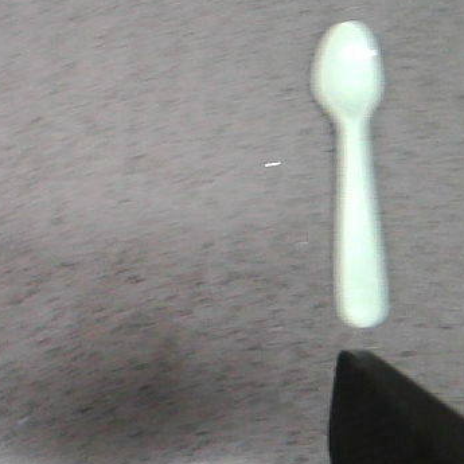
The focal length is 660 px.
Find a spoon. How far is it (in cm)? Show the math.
Position in the image: (349, 67)
Edge pixels: (346, 22), (353, 326)
Apparent span = sqrt((353 - 346)^2 + (326 - 22)^2) = 304 px
Actual span ≈ 15.9 cm
Distance = focal length * actual span / apparent span = 660 * 15.9 / 304 = 34.5 cm
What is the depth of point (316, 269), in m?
0.329
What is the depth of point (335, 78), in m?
0.346
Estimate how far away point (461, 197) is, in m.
0.343
